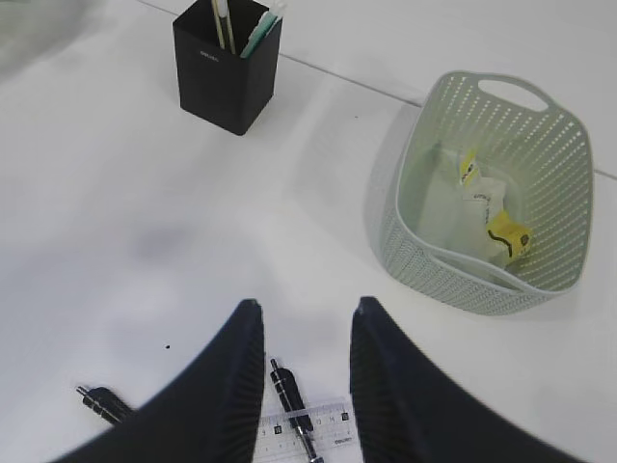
The waste paper at 487,206 left of the gripper? Yes or no? no
From fingertips to the ruler at 304,424, what's the distance? ~253 mm
find the forward offset of the black pen at 290,391 from the fingertips along the tool axis ~167 mm
